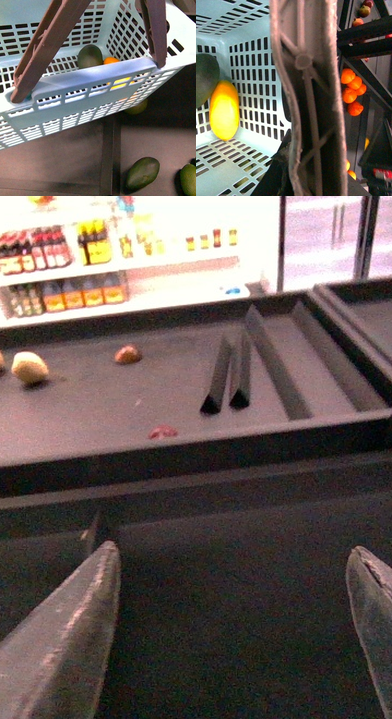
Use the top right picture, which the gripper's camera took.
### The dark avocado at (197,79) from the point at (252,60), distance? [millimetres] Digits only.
99

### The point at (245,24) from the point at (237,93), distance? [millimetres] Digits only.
141

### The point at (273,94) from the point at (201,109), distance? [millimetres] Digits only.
142

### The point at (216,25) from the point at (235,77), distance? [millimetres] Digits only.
108

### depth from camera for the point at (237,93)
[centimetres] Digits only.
33.3

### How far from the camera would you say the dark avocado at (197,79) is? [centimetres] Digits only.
24.0

